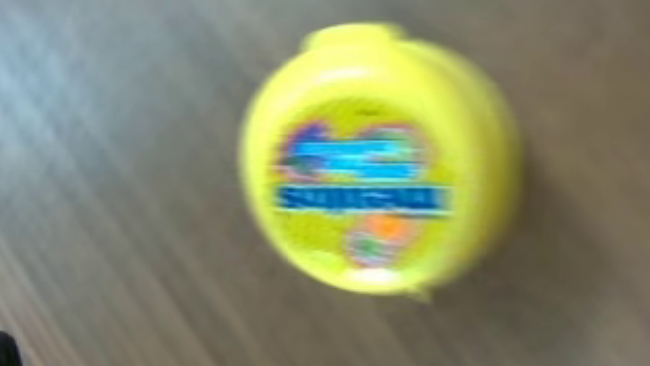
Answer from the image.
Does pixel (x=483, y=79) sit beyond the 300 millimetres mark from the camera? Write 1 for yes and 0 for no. 0
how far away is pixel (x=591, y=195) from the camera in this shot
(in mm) roughly 215 millimetres
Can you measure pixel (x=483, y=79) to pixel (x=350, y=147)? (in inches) roughly 4.1 inches
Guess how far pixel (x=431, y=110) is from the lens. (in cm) roughly 12.7 centimetres
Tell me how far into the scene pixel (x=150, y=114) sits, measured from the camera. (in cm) roughly 25.5 centimetres
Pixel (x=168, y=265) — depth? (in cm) roughly 25.8 centimetres
